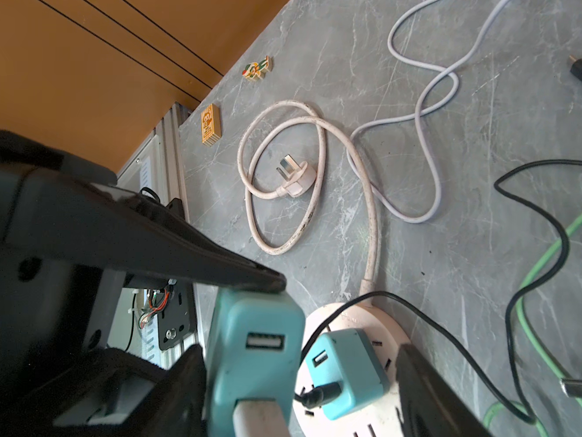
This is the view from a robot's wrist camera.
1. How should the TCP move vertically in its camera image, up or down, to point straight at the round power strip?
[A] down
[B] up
A
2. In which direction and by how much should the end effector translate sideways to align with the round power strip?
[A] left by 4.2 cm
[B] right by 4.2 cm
B
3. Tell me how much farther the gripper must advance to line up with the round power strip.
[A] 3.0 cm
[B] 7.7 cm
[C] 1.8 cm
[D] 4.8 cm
D
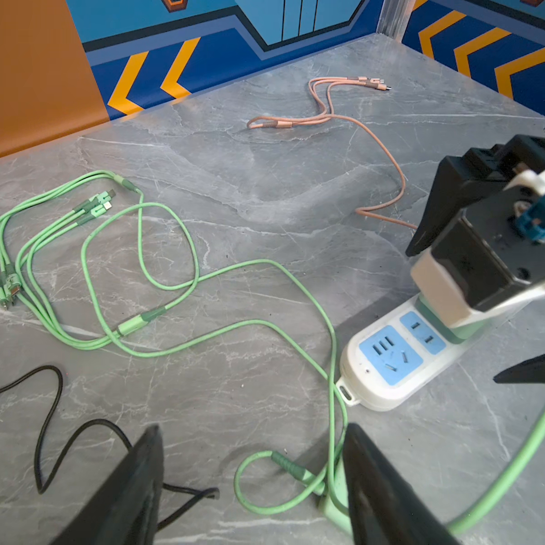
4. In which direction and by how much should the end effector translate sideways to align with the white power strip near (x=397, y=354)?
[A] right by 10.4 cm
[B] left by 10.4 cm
A
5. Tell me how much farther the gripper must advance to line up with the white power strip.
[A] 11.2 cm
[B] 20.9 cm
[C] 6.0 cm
A
